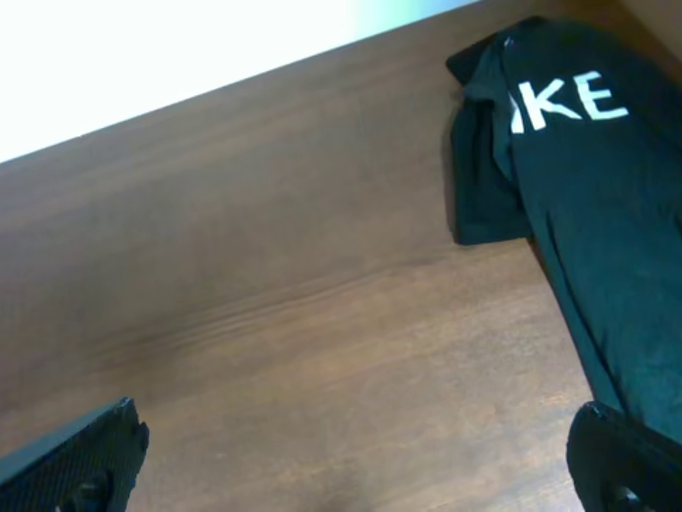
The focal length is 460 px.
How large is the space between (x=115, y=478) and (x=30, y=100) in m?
0.787

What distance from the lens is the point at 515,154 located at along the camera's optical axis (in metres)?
0.571

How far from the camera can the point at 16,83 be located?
668 mm

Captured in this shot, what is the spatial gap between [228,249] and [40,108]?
1.286 feet

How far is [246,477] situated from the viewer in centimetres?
46.9

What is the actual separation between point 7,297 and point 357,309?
0.480 m

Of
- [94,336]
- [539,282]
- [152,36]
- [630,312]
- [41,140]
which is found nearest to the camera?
[630,312]

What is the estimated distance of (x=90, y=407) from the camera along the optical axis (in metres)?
0.535

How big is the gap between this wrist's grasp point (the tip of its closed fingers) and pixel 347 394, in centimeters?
41.1

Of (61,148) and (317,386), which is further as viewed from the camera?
(61,148)

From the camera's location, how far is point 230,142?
2.278ft

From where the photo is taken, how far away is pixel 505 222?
0.534 metres

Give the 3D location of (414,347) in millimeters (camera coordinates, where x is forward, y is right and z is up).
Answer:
(500, 80, -100)

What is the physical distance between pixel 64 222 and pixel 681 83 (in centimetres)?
88.5

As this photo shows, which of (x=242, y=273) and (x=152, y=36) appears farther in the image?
(x=152, y=36)

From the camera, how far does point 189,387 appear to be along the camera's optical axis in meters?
0.525

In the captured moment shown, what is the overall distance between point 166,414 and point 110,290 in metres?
0.192

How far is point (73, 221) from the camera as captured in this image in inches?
26.66

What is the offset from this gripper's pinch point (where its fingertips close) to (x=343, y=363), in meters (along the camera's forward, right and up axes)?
(0.412, 0.000, -0.083)

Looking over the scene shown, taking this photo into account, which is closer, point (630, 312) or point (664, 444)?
point (664, 444)

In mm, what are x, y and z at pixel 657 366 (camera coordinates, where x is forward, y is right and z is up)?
(432, 305, -106)

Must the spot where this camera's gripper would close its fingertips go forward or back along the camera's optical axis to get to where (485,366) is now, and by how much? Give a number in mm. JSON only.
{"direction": "forward", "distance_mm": 383}

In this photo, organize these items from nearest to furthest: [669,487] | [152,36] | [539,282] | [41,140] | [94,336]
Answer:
1. [669,487]
2. [539,282]
3. [94,336]
4. [152,36]
5. [41,140]

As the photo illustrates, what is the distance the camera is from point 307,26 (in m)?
0.715

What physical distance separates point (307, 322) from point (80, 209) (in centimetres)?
40.2

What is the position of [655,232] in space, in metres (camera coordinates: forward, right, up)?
(0.491, 0.345, 0.026)

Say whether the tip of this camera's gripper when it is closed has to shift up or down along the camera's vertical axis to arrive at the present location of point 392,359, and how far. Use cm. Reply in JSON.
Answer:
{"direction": "down", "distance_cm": 7.7}
